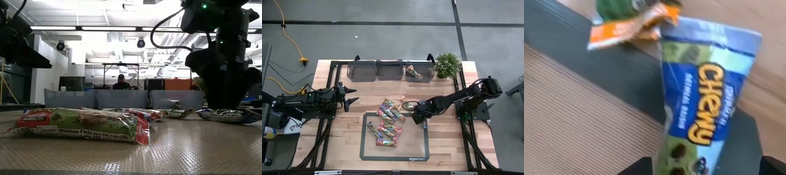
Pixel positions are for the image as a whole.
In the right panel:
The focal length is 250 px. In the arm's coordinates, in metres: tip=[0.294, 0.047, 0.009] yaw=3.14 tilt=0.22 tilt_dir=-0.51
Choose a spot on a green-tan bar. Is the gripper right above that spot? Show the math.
Green-tan bar: at (634, 14)
Where the gripper would land: (705, 166)
Gap right in the image ≈ -0.029 m
Gap up in the image ≈ 0.063 m
Image right, in the arm's axes = (cos(yaw), sin(yaw)) = (cos(3.14), sin(3.14)) = (-1.000, 0.002)
Image up, in the arm's axes = (-sin(yaw), cos(yaw)) = (-0.002, -1.000)
Move = gap right × image right + gap up × image up = -0.029 × (-1.000, 0.002) + 0.063 × (-0.002, -1.000) = (0.029, -0.063) m
New position = tip + move = (0.294, 0.047) + (0.029, -0.063) = (0.323, -0.016) m
Distance to move = √(0.029² + (-0.063)²) = 0.069 m
Lined up (within 0.02 m)? 0.069 ≥ 0.02, so no
